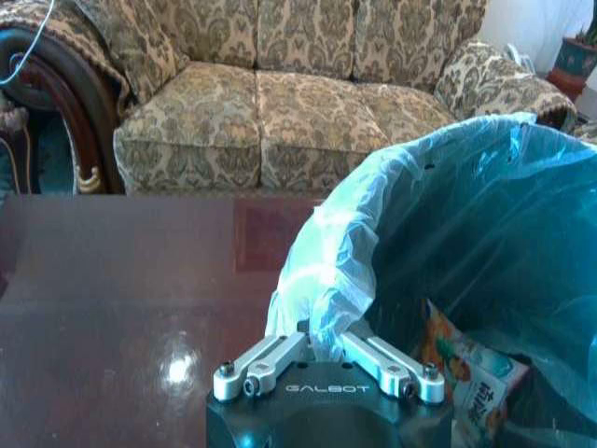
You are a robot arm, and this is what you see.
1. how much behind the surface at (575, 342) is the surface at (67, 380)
19.6cm.
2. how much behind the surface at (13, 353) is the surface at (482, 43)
122.3cm.
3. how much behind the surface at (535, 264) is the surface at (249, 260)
39.2cm.
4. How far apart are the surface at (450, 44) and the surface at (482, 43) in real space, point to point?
18.5cm.
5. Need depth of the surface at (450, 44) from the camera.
169.3cm.
